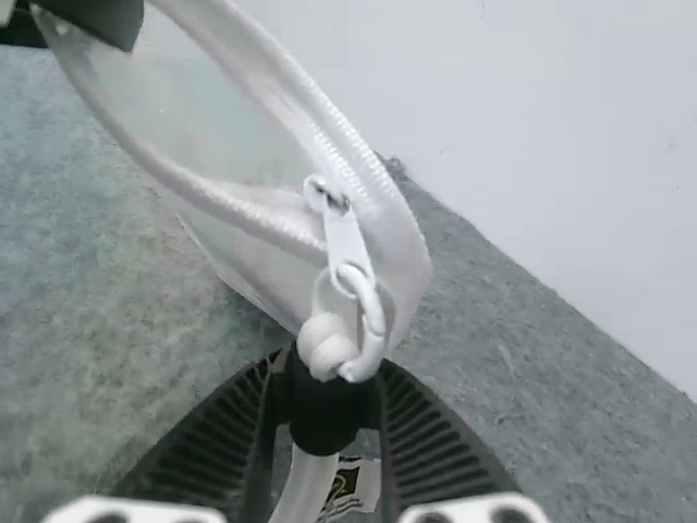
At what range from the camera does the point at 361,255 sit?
11.1 centimetres

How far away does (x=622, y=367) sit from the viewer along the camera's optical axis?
37.4 centimetres

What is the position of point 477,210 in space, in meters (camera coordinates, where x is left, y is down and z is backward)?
(-0.107, -0.046, -0.444)

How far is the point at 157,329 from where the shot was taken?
0.866 feet

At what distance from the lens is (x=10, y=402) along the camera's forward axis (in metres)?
0.21

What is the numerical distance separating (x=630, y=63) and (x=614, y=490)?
0.28 meters

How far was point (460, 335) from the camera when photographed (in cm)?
34.5

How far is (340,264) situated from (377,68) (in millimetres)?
424

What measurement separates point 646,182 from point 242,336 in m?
0.30

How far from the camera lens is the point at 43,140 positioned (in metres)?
0.36

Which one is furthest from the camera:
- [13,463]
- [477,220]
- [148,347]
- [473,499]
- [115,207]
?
[477,220]

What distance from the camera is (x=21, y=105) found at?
1.256 feet

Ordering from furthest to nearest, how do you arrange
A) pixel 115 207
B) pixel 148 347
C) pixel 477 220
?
pixel 477 220 → pixel 115 207 → pixel 148 347

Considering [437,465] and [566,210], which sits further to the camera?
[566,210]

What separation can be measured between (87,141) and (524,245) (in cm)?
35.9

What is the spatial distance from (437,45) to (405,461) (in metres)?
0.42

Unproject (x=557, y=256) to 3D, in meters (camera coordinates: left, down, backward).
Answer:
(-0.163, -0.004, -0.404)

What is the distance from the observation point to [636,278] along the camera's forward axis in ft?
1.21

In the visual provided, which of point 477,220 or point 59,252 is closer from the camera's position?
point 59,252

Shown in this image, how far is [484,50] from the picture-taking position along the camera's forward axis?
410 mm

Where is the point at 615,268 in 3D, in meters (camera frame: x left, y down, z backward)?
(-0.196, 0.005, -0.377)

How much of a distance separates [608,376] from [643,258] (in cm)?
9.0

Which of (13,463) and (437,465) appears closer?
(437,465)
